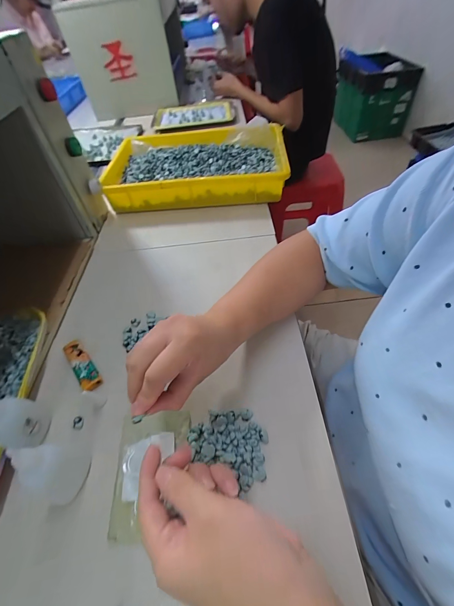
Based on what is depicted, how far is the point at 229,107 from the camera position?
96.1 centimetres

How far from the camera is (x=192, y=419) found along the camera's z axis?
30.7cm

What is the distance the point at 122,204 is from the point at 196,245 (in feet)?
0.639

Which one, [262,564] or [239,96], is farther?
[239,96]

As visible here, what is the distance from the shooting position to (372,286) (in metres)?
0.355

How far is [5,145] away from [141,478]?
1.502 feet

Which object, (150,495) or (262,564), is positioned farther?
(150,495)

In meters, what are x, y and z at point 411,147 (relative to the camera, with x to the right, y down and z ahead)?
(1.311, -1.102, 2.024)

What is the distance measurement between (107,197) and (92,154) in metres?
0.360

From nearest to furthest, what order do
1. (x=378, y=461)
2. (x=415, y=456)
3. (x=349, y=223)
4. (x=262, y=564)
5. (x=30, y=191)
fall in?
(x=262, y=564) < (x=415, y=456) < (x=378, y=461) < (x=349, y=223) < (x=30, y=191)

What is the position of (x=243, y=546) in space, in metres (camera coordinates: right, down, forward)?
(0.009, 0.137, 0.161)

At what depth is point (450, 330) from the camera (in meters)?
0.230

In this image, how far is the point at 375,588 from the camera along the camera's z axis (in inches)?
12.72

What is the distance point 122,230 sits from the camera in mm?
552

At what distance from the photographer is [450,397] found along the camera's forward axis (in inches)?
8.82

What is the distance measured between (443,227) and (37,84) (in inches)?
21.17

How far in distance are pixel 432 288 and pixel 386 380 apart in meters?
0.096

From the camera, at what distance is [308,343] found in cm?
48.4

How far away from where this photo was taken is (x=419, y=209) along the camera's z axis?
0.256 metres

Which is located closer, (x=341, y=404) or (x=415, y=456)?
(x=415, y=456)

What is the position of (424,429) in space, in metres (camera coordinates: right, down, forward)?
(0.163, 0.104, 0.236)

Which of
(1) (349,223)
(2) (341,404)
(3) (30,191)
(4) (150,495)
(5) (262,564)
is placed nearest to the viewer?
(5) (262,564)

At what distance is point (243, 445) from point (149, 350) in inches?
5.25
